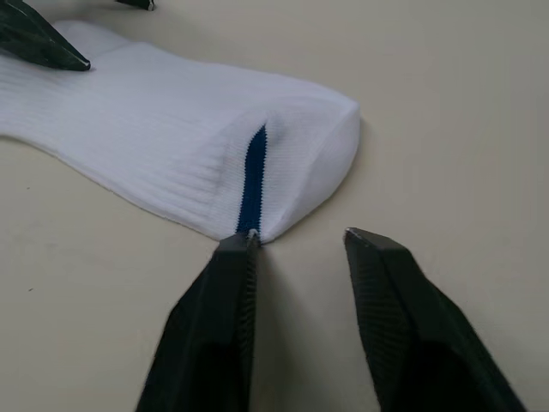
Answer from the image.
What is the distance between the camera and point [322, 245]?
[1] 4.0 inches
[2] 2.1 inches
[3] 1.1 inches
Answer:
[1] 4.0 inches
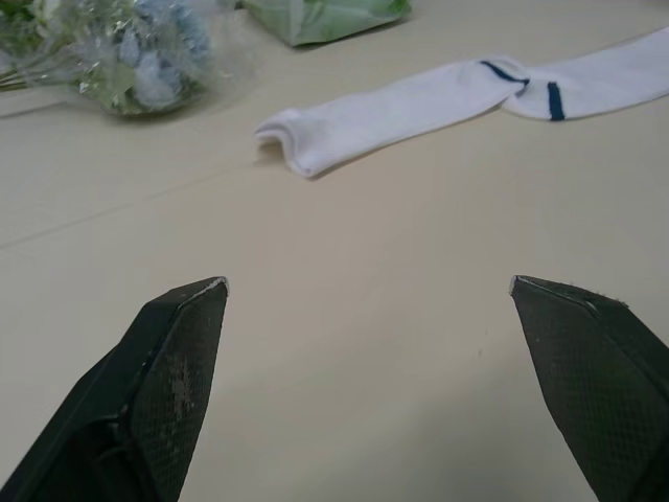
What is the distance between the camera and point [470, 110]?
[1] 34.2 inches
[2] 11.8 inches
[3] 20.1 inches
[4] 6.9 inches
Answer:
[2] 11.8 inches
